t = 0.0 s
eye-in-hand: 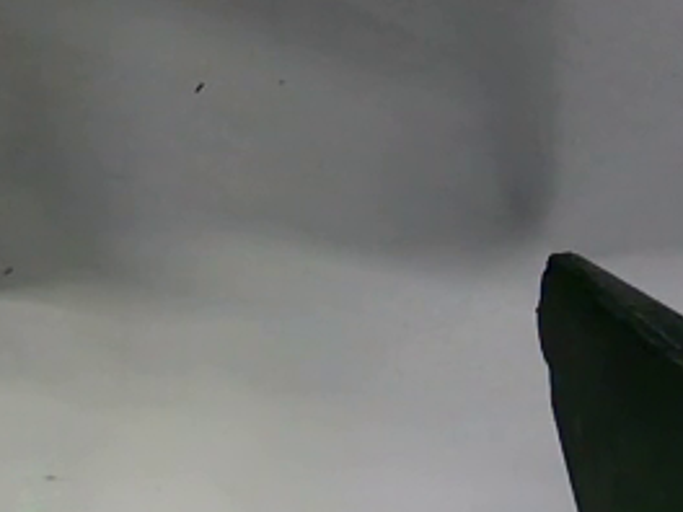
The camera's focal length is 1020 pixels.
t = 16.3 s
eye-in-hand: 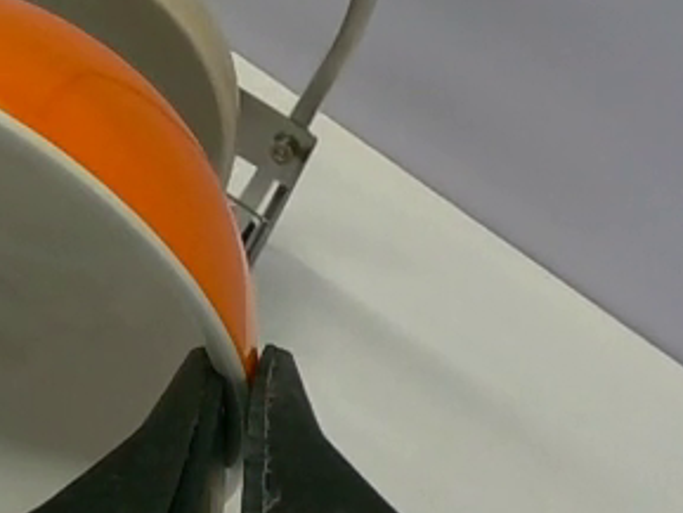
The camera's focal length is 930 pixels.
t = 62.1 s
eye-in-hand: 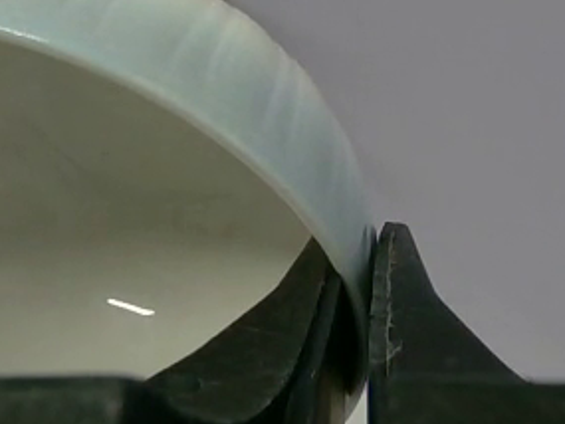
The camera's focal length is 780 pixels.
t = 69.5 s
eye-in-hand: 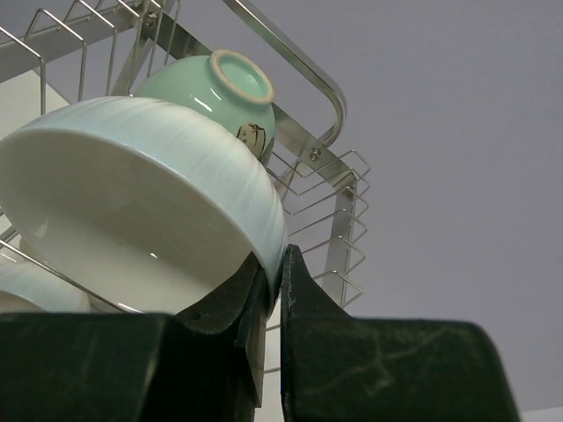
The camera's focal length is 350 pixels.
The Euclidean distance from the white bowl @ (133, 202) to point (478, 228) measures 18.7 inches.
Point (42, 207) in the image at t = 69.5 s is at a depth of 5.8 inches.
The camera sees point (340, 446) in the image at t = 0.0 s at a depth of 8.2 inches.
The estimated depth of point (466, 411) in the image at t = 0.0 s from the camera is 7.9 inches.
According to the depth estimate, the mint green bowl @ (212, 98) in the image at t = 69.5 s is 9.5 inches from the camera.
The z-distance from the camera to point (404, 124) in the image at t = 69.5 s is 17.8 inches.
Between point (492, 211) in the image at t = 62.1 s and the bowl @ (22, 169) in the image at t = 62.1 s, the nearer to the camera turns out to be the bowl @ (22, 169) in the image at t = 62.1 s.
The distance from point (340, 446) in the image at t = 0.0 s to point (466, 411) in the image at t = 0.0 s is 1.1 inches.
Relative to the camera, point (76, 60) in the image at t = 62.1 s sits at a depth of 3.9 inches.
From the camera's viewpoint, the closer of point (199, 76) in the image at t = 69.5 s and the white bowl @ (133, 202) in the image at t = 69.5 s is the white bowl @ (133, 202) in the image at t = 69.5 s.
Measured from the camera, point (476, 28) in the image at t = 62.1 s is 18.3 inches away.
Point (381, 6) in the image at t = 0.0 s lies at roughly 4.5 inches from the camera.
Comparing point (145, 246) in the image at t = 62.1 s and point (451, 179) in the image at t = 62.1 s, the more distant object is point (451, 179) in the image at t = 62.1 s.
